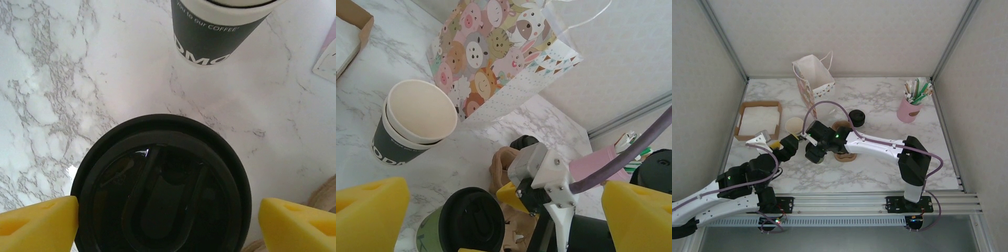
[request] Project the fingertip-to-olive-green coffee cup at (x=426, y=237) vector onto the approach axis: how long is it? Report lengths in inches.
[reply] approximately 3.1 inches
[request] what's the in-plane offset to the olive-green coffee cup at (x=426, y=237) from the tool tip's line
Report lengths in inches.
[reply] left by 3.8 inches, then down by 6.7 inches
